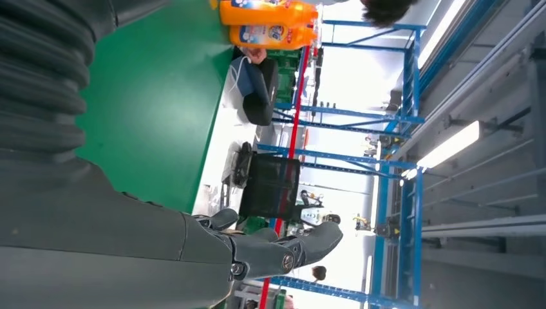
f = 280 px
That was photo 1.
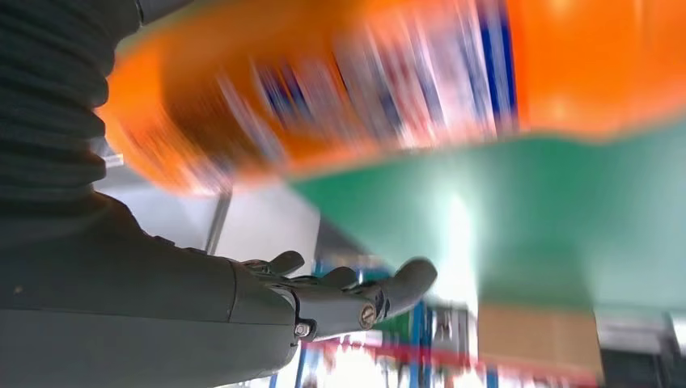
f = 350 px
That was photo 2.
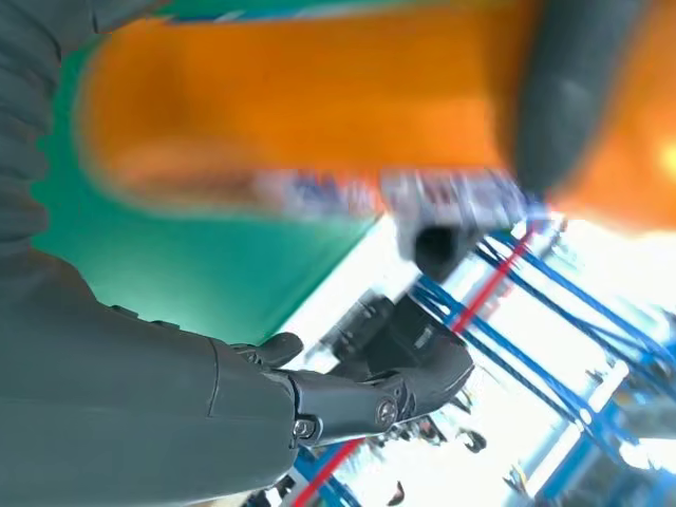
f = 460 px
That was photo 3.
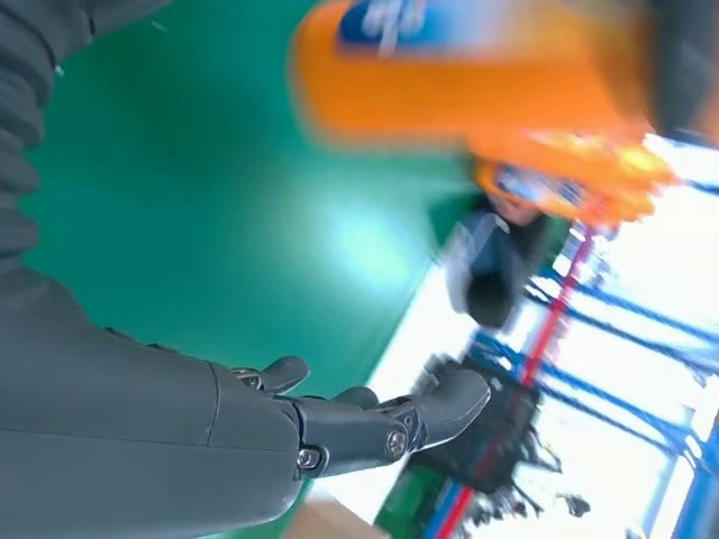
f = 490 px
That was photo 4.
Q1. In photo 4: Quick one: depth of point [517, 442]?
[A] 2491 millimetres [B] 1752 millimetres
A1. [B] 1752 millimetres

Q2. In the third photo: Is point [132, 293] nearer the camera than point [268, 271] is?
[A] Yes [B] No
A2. [A] Yes

